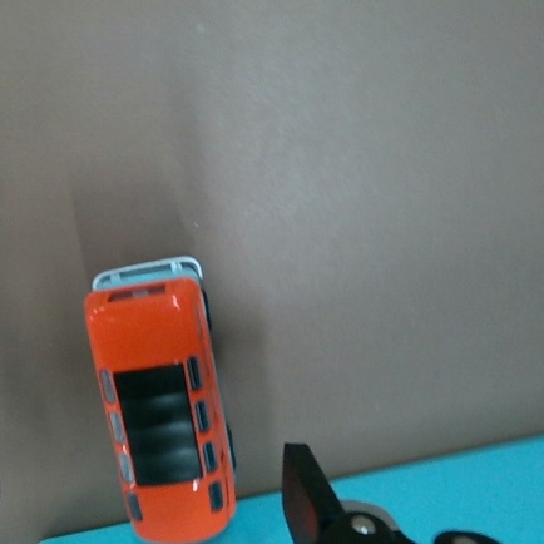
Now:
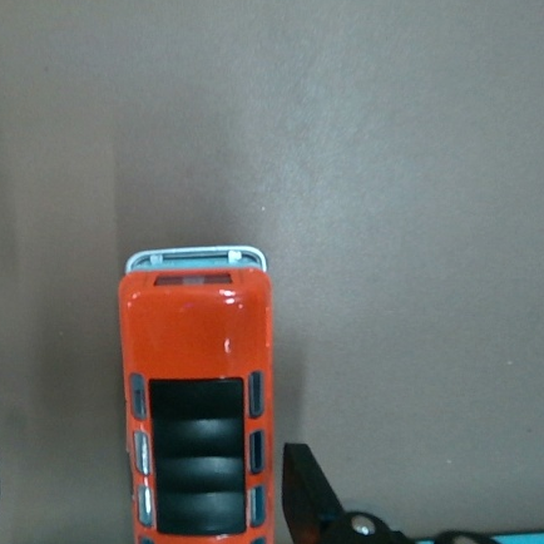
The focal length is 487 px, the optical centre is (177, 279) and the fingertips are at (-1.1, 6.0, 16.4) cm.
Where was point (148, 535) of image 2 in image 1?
[131, 490]
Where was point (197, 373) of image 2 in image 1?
[148, 363]
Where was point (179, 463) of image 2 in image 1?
[146, 431]
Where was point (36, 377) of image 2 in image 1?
[37, 382]
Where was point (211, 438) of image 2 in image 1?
[166, 410]
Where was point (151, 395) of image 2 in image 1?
[116, 384]
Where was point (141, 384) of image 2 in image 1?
[108, 376]
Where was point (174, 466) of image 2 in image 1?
[143, 435]
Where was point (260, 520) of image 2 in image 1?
[213, 468]
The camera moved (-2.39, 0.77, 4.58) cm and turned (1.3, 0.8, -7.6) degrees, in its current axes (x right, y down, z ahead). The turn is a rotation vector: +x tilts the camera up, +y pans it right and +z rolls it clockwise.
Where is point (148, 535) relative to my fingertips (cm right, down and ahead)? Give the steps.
Match in image 1: (131, 490)
Lens distortion: small
Corrected for the turn = (131, 490) rotated by (-1.3, -0.8, 7.6) degrees = (95, 495)
Parallax in x = 95 - 148 = -53 px
Pixels from centre = 95 - 177 = -82 px
Depth = (focal length × move right - pixels from centre × move ahead) / parallax = (487 × (-2.39) - (-82) × 4.58) / (-53) = (-1163.93 - (-375.56)) / (-53) = -788.37 / (-53) = 14.9 cm
Right of the camera = (x - centre x) × depth / focal length = (148 - 177) × 14.9 / 487 = -0.9 cm
Down from the camera = (y - centre y) × depth / focal length = (535 - 279) × 14.9 / 487 = 7.8 cm
Offset = (right, down, depth) - fingertips = (-0.9, 7.8, 14.9) - (-1.1, 6.0, 16.4) = (0.2, 1.8, -1.5) cm
Would the fingertips close on that exact spot? maybe
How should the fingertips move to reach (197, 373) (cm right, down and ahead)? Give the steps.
Match in image 1: (148, 363)
Lens distortion: small
Corrected for the turn = (148, 363) rotated by (-1.3, -0.8, 7.6) degrees = (129, 369)
Parallax in x = 129 - 197 = -68 px
Pixels from centre = 129 - 177 = -48 px
Depth = (focal length × move right - pixels from centre × move ahead) / parallax = (487 × (-2.39) - (-48) × 4.58) / (-68) = (-1163.93 - (-219.84)) / (-68) = -944.09 / (-68) = 13.9 cm
Right of the camera = (x - centre x) × depth / focal length = (197 - 177) × 13.9 / 487 = 0.6 cm
Down from the camera = (y - centre y) × depth / focal length = (373 - 279) × 13.9 / 487 = 2.7 cm
Offset = (right, down, depth) - fingertips = (0.6, 2.7, 13.9) - (-1.1, 6.0, 16.4) = (1.7, -3.3, -2.5) cm
Would the fingertips close on that exact spot? no
